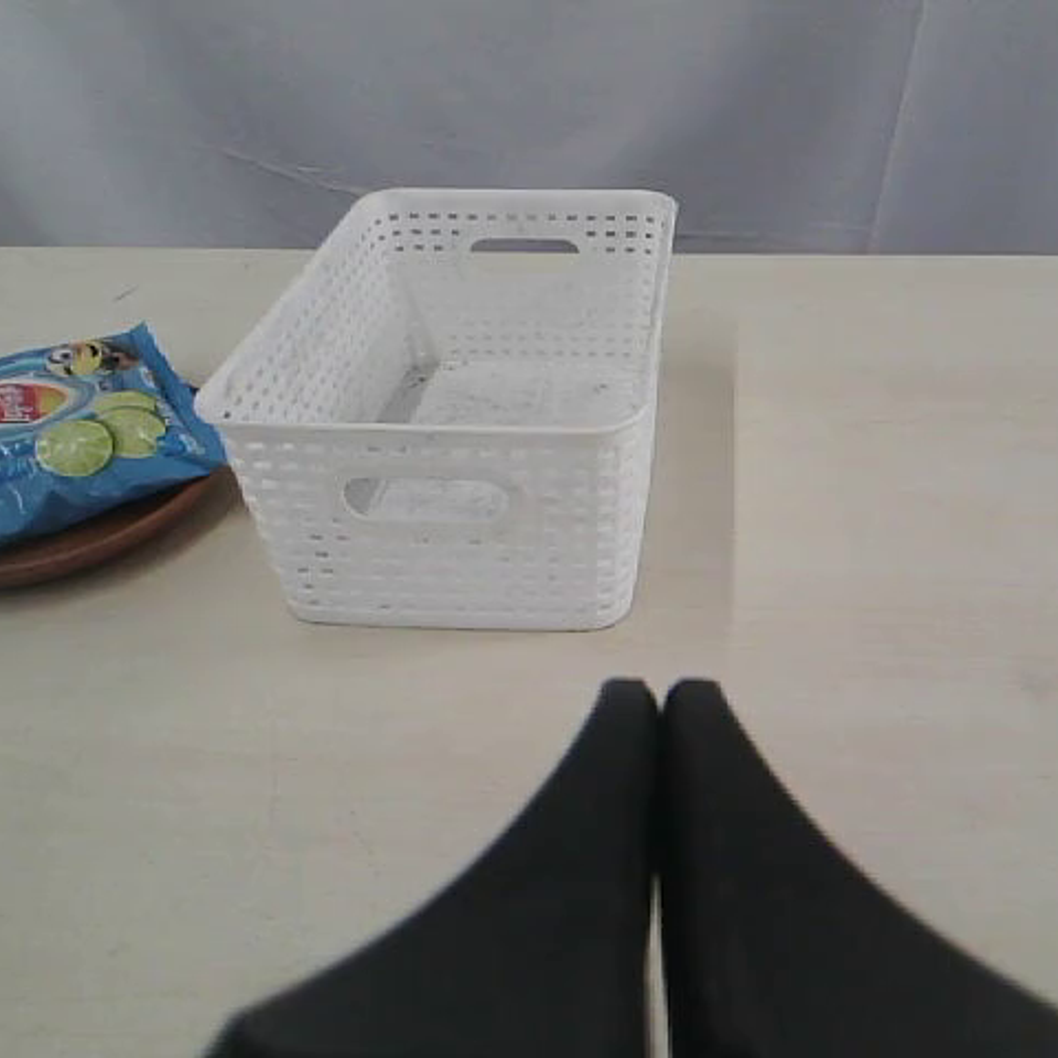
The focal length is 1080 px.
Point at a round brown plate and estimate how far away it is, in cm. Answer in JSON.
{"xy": [42, 560], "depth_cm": 40.4}
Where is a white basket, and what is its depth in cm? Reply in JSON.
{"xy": [488, 463], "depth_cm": 34.1}
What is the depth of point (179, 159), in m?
1.029
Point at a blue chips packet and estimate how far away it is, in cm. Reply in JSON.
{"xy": [51, 435], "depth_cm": 42.6}
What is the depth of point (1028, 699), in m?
0.360
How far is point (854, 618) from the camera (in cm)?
39.5
